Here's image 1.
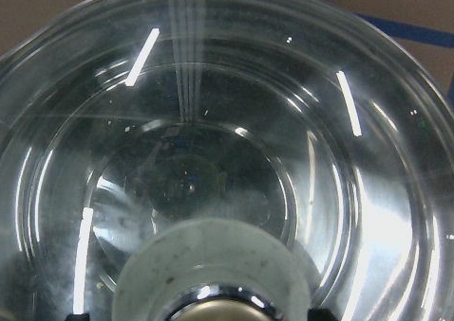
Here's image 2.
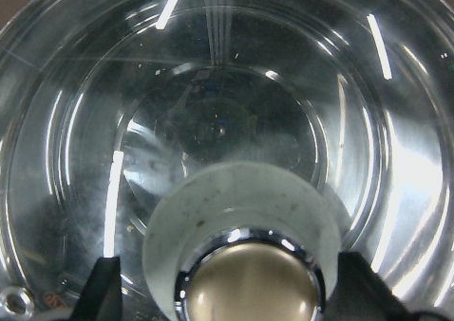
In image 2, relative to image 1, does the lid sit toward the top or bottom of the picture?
top
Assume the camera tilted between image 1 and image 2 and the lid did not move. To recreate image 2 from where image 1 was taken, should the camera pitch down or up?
down
